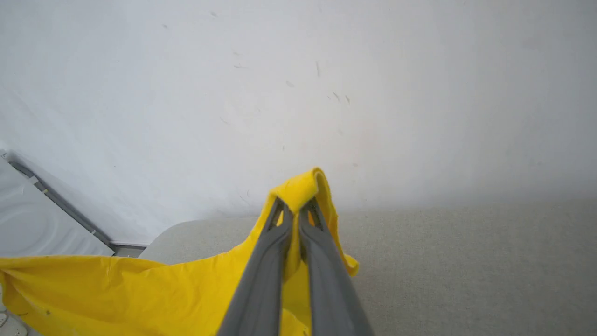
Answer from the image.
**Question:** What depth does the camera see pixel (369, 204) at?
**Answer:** 22.2 in

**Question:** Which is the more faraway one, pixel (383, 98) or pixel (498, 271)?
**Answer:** pixel (383, 98)

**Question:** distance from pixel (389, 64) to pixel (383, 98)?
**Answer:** 2.3 in

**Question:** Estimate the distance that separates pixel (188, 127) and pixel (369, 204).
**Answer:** 20.0 in

